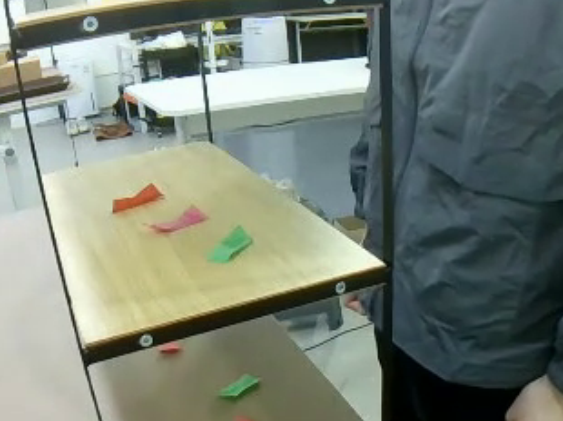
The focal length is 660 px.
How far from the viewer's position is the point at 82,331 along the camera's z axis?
37.8 cm

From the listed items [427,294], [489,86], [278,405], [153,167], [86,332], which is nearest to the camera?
[86,332]

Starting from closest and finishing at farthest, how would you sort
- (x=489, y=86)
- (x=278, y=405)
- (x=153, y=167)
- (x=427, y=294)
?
(x=489, y=86) < (x=278, y=405) < (x=427, y=294) < (x=153, y=167)

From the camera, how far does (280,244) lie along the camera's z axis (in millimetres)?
479

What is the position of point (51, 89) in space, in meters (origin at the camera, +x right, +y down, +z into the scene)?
(-0.839, -0.463, 2.300)

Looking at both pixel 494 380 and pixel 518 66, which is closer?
pixel 518 66

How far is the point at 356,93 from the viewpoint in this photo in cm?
199.6

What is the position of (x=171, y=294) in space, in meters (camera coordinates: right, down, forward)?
(-0.070, 0.053, 0.414)

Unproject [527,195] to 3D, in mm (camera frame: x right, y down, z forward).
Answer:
(199, -17, 509)

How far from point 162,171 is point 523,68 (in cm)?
36.9

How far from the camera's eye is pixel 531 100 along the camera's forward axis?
1.599ft

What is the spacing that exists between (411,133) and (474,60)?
0.13m

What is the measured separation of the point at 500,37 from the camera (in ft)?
1.62

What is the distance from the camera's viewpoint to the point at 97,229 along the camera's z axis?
0.54 m

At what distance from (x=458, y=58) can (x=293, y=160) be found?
2520 millimetres

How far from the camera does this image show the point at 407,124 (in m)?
0.63

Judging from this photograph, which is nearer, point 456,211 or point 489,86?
point 489,86

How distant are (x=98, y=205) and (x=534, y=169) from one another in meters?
0.38

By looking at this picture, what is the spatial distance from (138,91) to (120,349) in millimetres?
1962

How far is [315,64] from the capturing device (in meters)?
2.54

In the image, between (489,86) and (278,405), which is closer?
(489,86)

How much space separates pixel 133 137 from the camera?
5.62m

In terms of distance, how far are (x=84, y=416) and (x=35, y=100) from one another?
6.361ft
